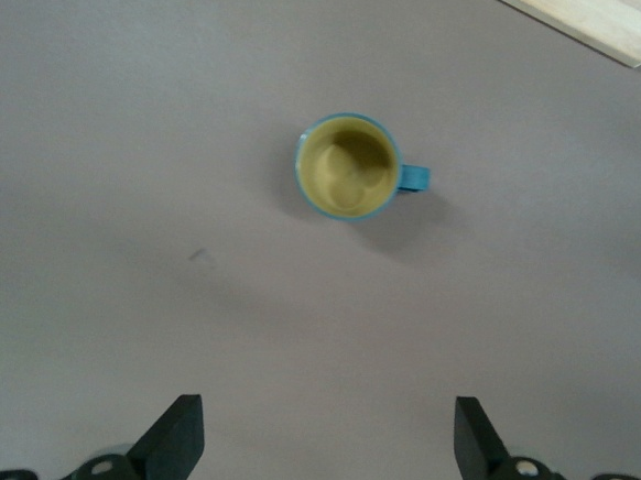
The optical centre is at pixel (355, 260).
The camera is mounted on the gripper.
How would the fingertips need to move, in m along the camera axes x right, y down, z forward, to reach the cup? Give x, y, z. (0.006, -0.136, 0.197)
